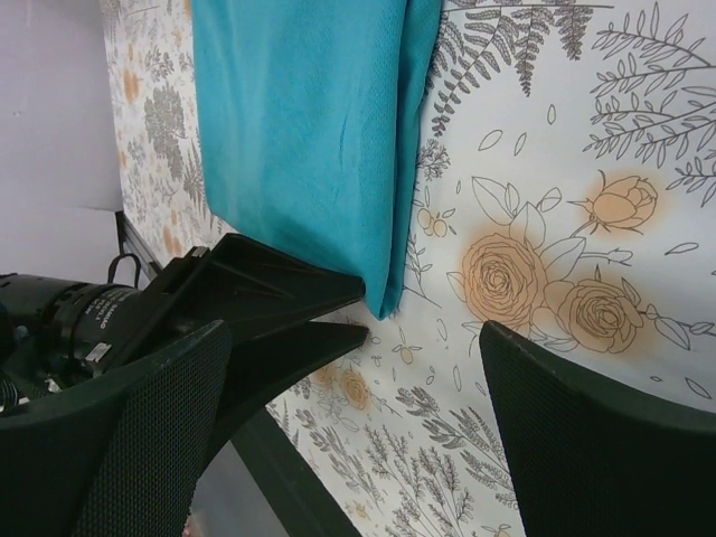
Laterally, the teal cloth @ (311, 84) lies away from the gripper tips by 23 mm left.
